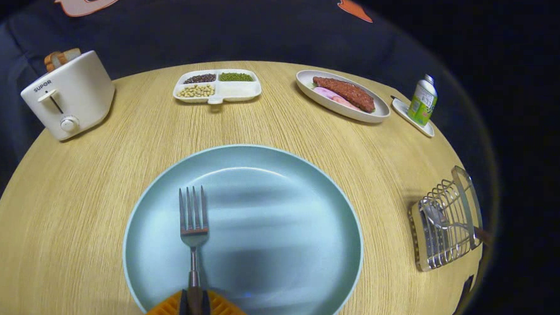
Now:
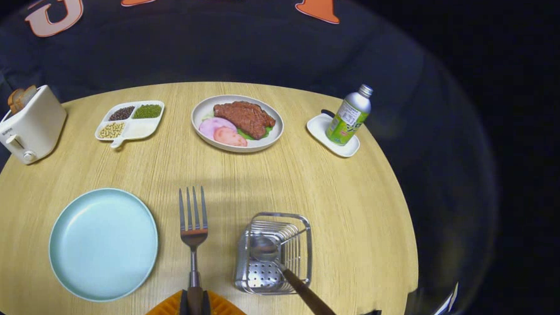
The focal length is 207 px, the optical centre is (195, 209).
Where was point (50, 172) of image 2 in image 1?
[103, 144]
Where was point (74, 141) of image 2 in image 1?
[137, 108]
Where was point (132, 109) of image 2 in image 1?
[213, 75]
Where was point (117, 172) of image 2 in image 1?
[227, 133]
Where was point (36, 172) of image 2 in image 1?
[78, 148]
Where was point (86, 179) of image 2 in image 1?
[175, 145]
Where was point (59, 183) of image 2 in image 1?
[123, 154]
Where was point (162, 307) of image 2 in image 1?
on the gripper
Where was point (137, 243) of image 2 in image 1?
[310, 233]
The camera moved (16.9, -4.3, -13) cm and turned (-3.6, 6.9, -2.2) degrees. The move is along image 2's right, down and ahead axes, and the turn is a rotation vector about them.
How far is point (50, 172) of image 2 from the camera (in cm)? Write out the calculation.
Same point in image 1: (103, 144)
Lens distortion: too large to triangulate
Estimated depth ≈ 39.7 cm
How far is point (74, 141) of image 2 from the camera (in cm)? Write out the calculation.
Same point in image 1: (137, 108)
Lens distortion: too large to triangulate
Estimated depth ≈ 43.6 cm
